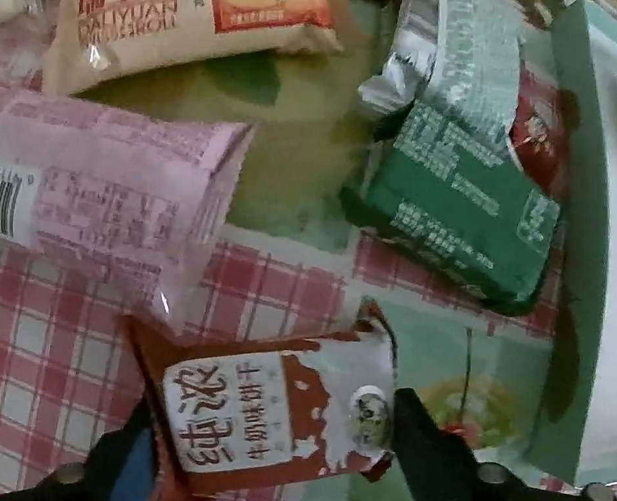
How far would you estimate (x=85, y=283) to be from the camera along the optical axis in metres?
0.115

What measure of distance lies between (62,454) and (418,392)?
12.6 cm

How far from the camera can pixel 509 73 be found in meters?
0.124

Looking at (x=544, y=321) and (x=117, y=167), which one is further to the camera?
(x=544, y=321)

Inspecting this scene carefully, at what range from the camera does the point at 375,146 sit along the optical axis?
0.453ft

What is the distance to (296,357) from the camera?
0.101 metres

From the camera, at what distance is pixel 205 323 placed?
0.121 meters

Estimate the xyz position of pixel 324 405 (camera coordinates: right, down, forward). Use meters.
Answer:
(0.005, 0.041, 0.100)

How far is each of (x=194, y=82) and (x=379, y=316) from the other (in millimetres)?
102

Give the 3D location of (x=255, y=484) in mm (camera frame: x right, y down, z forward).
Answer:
(-14, 63, 95)

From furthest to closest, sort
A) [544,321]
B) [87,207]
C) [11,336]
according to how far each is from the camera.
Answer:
[544,321] > [11,336] > [87,207]

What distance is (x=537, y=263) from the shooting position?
0.394ft

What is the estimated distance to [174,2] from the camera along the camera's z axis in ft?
0.336

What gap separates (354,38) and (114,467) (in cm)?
16.0

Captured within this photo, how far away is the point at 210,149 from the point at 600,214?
0.142 m

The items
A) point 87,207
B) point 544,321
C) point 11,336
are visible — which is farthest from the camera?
point 544,321

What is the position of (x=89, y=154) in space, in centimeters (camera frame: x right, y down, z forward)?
(-5.3, -2.5, 8.6)

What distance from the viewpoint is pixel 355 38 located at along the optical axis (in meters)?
0.141

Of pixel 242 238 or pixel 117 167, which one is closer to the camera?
pixel 117 167

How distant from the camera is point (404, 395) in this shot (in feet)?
0.344

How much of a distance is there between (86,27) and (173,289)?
90 millimetres

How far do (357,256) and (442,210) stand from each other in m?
0.033

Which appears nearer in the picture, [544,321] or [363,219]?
[363,219]
